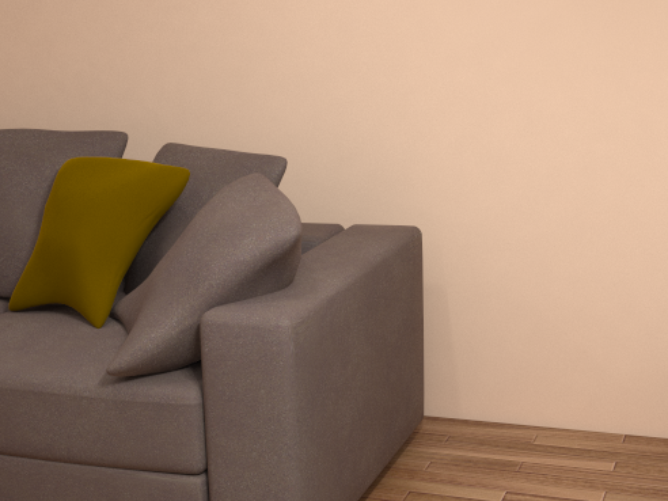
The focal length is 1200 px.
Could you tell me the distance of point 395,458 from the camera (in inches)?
160

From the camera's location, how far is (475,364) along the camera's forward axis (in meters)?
4.37

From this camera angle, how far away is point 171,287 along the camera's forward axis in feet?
10.4

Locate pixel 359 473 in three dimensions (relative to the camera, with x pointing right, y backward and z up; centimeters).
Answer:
(7, -354, -66)

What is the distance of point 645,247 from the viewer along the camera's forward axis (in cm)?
409

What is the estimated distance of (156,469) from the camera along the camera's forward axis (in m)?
3.18

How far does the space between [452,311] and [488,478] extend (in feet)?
2.31

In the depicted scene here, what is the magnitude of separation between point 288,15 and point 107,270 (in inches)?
49.1

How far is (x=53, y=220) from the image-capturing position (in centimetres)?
378

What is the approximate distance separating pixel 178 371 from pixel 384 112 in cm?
145

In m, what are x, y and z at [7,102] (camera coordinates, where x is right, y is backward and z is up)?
(-1.31, -4.79, 0.60)

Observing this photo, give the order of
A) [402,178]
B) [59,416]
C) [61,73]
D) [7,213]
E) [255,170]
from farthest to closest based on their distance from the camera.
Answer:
[61,73] → [402,178] → [7,213] → [255,170] → [59,416]

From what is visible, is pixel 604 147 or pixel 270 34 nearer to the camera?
pixel 604 147

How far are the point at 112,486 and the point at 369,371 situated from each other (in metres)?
0.85

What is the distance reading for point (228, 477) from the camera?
3.12m

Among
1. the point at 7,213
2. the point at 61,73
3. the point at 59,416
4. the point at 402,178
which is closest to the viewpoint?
the point at 59,416

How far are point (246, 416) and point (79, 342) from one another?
0.68 m

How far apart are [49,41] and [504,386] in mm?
2176

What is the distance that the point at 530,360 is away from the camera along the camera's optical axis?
4299 millimetres

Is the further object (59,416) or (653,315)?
(653,315)

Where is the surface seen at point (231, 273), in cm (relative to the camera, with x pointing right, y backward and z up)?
(-26, -308, -6)

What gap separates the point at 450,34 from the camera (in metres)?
4.16
